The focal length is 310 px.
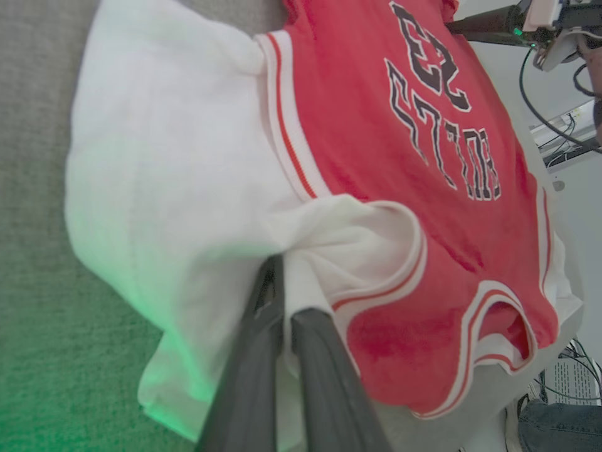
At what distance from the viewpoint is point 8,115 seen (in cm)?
7.2

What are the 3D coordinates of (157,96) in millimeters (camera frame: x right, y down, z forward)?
(-41, -37, 86)

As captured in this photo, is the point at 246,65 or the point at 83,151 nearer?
the point at 83,151

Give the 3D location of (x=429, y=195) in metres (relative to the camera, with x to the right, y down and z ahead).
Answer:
(0.075, -0.018, 0.184)

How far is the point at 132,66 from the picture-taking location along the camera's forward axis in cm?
8.4

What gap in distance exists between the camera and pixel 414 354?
139 mm

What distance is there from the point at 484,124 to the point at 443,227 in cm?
15.9

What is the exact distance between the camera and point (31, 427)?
2.61 inches

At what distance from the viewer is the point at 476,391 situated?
202 mm

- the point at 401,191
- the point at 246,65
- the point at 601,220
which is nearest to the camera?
the point at 246,65

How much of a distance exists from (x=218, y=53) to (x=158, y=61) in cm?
2.3

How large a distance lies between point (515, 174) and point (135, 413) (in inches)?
14.01

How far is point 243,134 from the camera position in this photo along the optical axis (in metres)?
0.108

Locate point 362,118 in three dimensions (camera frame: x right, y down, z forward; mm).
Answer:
(30, -53, 153)

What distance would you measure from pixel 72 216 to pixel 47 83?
3.9 centimetres

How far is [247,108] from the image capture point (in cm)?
11.4

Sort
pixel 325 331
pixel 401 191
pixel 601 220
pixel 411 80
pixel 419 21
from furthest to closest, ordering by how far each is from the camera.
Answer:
pixel 601 220, pixel 419 21, pixel 411 80, pixel 401 191, pixel 325 331

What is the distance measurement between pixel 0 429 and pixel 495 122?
0.384 metres

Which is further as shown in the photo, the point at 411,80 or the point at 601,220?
the point at 601,220

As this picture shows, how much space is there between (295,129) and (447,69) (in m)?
0.213

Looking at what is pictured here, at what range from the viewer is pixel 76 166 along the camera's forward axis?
74 mm

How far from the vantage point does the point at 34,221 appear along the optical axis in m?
0.073

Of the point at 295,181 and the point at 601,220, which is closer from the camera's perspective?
the point at 295,181
